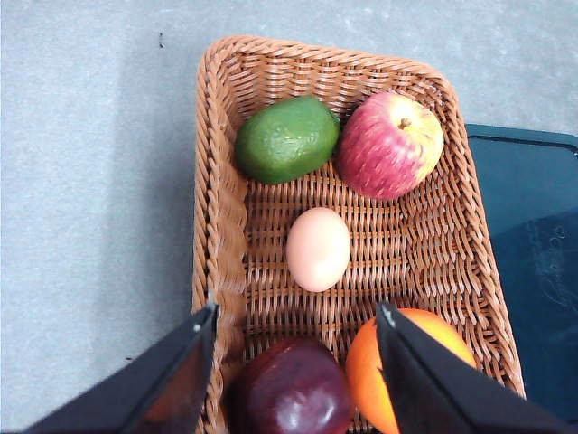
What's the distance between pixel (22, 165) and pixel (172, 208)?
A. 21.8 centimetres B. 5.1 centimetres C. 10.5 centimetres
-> C.
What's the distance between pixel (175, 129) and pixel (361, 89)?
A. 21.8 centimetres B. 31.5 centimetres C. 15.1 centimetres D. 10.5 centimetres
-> C.
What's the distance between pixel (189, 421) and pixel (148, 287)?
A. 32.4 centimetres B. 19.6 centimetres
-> B.
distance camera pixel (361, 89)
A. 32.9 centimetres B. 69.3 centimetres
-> A.
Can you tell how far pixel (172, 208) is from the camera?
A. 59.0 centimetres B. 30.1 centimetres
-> B.
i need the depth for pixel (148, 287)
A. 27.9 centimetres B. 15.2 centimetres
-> A.
